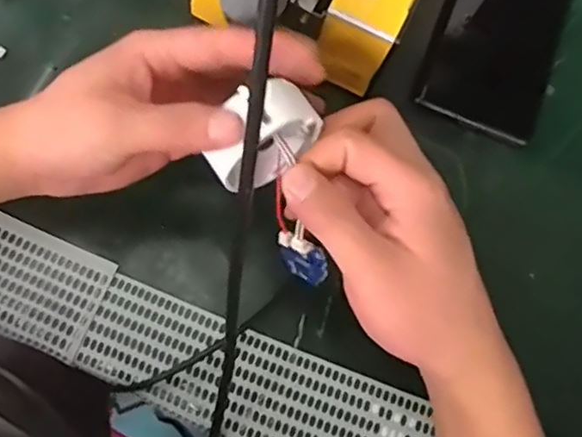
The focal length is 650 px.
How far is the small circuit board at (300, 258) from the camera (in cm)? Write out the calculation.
Opposite edges: (278, 242), (328, 275)
Actual size ≈ 2.8 cm
Size in pixels = √((328 − 278)² + (275 − 242)²) = 60 px
Depth = focal length × actual size ÷ size in pixels = 650 × 2.8 ÷ 60 = 30.3 cm
